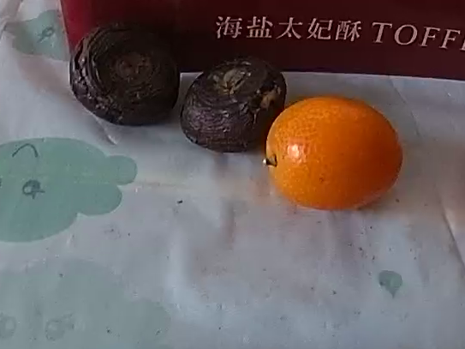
Considering the location of the orange fruit near (332, 151), what displacement along the camera's left/right, up/down and forward/back would the wrinkled dark fruit near (122, 69) need to reach it?
Right by 2.4 in / down by 1.3 in / back by 1.2 in.
Is the wrinkled dark fruit near (122, 69) less than 0.88 in wide?
No.
